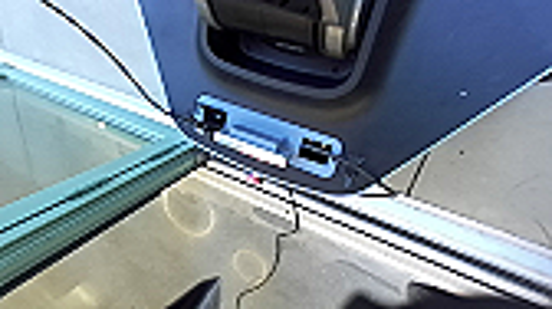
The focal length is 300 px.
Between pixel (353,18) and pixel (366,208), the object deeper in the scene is pixel (366,208).
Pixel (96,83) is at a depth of 108.0 cm.
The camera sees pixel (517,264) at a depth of 55.5 cm.
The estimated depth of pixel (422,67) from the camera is 32.0 cm.
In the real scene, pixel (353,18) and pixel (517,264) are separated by 58.6 cm, point to point.
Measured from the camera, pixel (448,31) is 30.6 cm away.
